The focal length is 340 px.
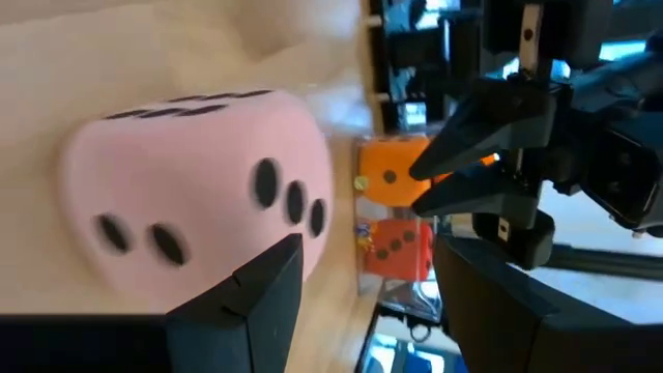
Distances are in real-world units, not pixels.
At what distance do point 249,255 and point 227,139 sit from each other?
3.9 centimetres

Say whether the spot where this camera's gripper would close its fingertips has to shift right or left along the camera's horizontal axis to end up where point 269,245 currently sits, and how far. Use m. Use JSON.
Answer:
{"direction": "left", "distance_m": 0.033}

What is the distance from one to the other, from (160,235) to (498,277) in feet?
0.353

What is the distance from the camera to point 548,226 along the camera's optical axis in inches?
9.03

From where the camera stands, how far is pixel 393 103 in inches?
20.55

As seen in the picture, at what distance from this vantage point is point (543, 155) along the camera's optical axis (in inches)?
8.12

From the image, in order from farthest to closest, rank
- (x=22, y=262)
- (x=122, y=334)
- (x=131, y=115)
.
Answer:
1. (x=131, y=115)
2. (x=22, y=262)
3. (x=122, y=334)

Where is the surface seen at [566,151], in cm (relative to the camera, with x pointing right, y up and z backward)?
(14.4, 2.4, -20.6)

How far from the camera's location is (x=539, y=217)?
0.231 meters

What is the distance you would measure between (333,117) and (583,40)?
243mm

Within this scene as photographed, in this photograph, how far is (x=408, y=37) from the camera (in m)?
0.482

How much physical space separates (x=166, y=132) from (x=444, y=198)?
163mm

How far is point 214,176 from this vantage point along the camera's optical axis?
10.3 centimetres

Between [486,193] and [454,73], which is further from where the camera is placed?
[454,73]

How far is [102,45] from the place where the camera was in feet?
0.457

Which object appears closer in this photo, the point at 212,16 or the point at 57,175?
the point at 57,175

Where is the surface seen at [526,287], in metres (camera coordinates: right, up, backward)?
(0.040, -0.021, -0.070)

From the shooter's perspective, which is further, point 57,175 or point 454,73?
point 454,73

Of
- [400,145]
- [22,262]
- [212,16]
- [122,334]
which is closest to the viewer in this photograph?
[122,334]

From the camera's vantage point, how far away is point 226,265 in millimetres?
114

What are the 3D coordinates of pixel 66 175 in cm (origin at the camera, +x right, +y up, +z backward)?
(-10.2, 0.5, -12.7)

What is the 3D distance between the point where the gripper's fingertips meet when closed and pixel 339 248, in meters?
0.302

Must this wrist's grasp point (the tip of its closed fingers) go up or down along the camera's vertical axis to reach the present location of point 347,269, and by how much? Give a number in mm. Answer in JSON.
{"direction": "down", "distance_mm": 85}

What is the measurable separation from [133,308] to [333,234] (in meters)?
0.250

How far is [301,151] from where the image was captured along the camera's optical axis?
135mm

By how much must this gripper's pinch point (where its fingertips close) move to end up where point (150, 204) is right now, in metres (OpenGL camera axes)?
(-0.072, 0.014, -0.003)

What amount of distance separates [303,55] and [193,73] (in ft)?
0.472
